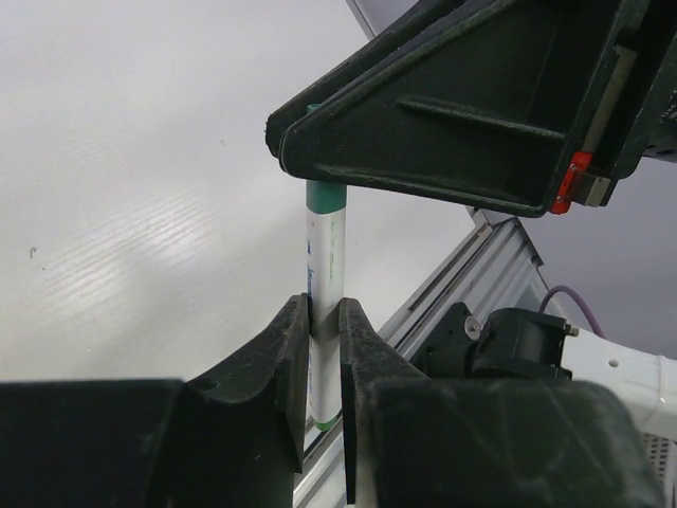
[request] What distance separates the pen @ [324, 265] from the camera? (in inches) Digits only.
[reply] 5.5
[request] Tell me the distance from the viewpoint to the spot at pixel [211, 235]. (in inches) Digits only.
[reply] 13.7
[request] The spot at pixel [206, 50] and the spot at pixel [270, 392]: which is further from the camera?
[reply] spot at pixel [206, 50]
[request] Tell me the distance between the camera and the spot at pixel [524, 144]. (in inches) Digits only.
[reply] 4.8
[request] Can you tell how far the spot at pixel [424, 303] is from the camera? (in inches) Digits only.
[reply] 19.2
[request] Can you tell how far the spot at pixel [233, 220] is from the camera? (in inches) Digits only.
[reply] 14.3
